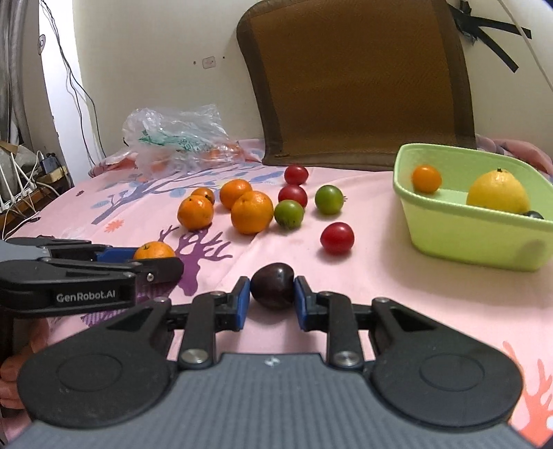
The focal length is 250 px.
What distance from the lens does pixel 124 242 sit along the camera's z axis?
0.27 m

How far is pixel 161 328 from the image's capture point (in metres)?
0.07

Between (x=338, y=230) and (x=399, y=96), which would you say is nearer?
(x=338, y=230)

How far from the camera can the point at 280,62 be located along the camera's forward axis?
1.315 feet

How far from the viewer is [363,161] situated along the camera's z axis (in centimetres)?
37.2

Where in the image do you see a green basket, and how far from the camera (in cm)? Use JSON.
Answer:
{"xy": [459, 238], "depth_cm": 14.2}

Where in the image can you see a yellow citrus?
[498, 194]

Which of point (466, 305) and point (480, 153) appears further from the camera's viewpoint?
point (480, 153)

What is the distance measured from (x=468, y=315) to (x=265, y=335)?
13.0 cm

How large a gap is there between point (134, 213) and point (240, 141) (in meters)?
0.27

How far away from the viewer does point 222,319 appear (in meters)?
0.09

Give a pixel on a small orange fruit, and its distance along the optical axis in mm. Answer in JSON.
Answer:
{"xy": [427, 179], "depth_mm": 244}

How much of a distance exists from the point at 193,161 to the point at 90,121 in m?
0.61

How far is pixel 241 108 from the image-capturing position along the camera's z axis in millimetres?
497

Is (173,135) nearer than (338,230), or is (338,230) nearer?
(338,230)

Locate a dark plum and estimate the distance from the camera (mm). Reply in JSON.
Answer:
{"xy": [272, 290], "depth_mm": 133}

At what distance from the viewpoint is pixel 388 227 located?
0.21 m

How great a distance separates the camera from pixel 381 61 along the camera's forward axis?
0.33m

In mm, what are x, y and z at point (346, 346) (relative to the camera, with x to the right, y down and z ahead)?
(21, 34, 61)

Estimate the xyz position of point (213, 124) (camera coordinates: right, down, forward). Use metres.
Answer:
(-0.116, -0.200, 0.500)
